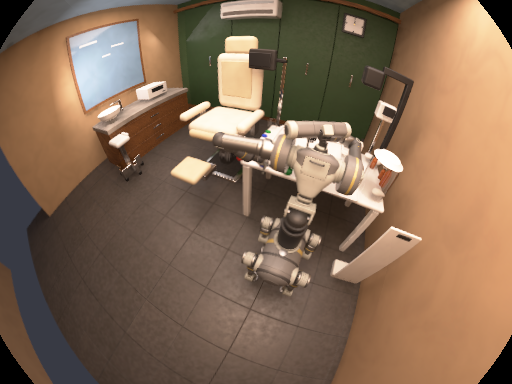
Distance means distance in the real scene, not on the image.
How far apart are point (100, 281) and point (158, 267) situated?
2.663 feet

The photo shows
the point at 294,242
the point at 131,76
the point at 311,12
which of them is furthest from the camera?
the point at 131,76

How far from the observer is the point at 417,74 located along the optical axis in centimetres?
104.3

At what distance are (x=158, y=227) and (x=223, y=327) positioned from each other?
1.291 m

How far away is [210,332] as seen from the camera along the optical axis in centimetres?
113.4

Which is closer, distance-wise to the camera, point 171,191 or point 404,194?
point 404,194

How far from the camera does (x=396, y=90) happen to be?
65.12 inches

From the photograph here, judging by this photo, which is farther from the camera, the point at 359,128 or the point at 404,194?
the point at 359,128

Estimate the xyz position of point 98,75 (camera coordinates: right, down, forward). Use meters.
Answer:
(-2.807, -2.076, 1.740)

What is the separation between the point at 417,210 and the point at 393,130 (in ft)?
2.505

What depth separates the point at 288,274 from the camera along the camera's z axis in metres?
1.026

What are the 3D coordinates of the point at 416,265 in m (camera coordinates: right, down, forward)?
(1.072, 0.491, 0.759)

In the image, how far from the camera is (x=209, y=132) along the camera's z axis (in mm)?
1851

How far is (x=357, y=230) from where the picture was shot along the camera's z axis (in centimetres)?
140.6

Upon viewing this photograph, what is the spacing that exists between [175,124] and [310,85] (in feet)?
9.015

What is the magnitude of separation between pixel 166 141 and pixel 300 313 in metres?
3.449

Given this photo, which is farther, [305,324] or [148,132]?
[148,132]

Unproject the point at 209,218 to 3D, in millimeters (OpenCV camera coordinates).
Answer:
(-527, 300, 1942)

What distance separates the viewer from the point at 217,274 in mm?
1516

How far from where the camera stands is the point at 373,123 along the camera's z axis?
103.59 inches

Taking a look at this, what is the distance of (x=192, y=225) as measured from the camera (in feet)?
6.113

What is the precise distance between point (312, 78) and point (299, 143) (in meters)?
1.976

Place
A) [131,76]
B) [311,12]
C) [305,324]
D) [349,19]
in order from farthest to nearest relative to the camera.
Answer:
[131,76] → [311,12] → [349,19] → [305,324]
